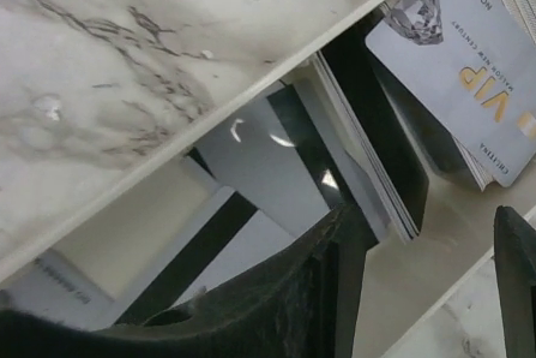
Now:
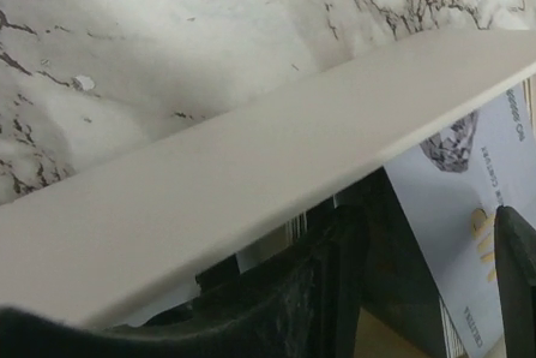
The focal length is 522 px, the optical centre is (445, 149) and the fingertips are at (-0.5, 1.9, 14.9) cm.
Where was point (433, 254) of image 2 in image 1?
[434, 104]
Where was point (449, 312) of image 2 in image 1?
[466, 148]
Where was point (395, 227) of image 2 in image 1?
[390, 85]
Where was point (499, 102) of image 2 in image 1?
out of view
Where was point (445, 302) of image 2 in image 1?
[459, 140]
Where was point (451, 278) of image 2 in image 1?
[458, 120]
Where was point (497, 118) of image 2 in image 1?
out of view
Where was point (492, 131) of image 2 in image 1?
[456, 7]
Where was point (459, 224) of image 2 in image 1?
[451, 80]
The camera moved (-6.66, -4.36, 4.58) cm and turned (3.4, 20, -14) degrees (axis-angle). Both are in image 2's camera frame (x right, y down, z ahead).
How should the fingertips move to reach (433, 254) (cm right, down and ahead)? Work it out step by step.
Match in image 1: (434, 104)
Lens distortion: small
Corrected for the turn = (434, 104) rotated by (-3.4, -20, 14) degrees = (253, 108)
Parallax in x = 253 - 433 = -180 px
Pixels from centre = 253 - 445 = -192 px
Depth = (focal length * move right - pixels from centre * move ahead) / parallax = (522 * (-6.66) - (-192) * 4.58) / (-180) = (-3476.52 - (-879.36)) / (-180) = -2597.16 / (-180) = 14.4 cm
Right of the camera = (x - centre x) * depth / focal length = (433 - 445) * 14.4 / 522 = -0.3 cm
Down from the camera = (y - centre y) * depth / focal length = (254 - 149) * 14.4 / 522 = 2.9 cm
From the fingertips = (right, down, depth) - fingertips = (-0.3, 2.9, 14.4) - (-0.5, 1.9, 14.9) = (0.2, 1.0, -0.5) cm
Would closing now pinch that exact spot? yes
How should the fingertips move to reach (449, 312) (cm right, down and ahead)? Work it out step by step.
Match in image 1: (466, 148)
Lens distortion: small
Corrected for the turn = (466, 148) rotated by (-3.4, -20, 14) degrees = (276, 162)
Parallax in x = 276 - 449 = -173 px
Pixels from centre = 276 - 445 = -169 px
Depth = (focal length * move right - pixels from centre * move ahead) / parallax = (522 * (-6.66) - (-169) * 4.58) / (-173) = (-3476.52 - (-774.02)) / (-173) = -2702.5 / (-173) = 15.6 cm
Right of the camera = (x - centre x) * depth / focal length = (449 - 445) * 15.6 / 522 = 0.1 cm
Down from the camera = (y - centre y) * depth / focal length = (312 - 149) * 15.6 / 522 = 4.9 cm
From the fingertips = (right, down, depth) - fingertips = (0.1, 4.9, 15.6) - (-0.5, 1.9, 14.9) = (0.6, 3.0, 0.7) cm
Would closing now pinch that exact spot? no
